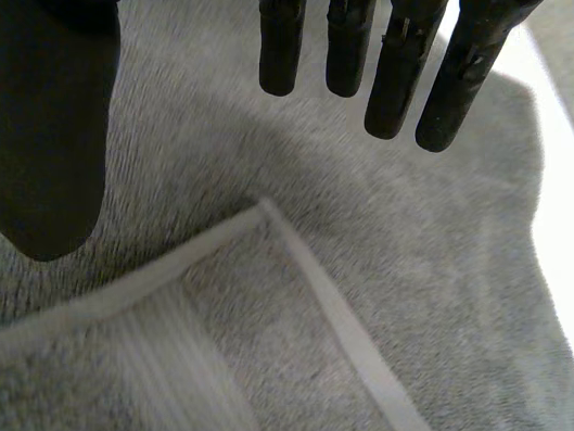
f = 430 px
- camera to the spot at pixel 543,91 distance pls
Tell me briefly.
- About 60.8 centimetres.
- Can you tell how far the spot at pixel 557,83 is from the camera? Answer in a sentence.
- I'd say 66.5 centimetres.
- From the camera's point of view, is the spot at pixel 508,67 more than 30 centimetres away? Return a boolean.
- True
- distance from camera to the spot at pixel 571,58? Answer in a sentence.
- It's about 65.8 centimetres away.
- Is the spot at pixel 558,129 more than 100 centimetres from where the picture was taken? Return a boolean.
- False
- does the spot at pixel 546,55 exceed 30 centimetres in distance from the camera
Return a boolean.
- True
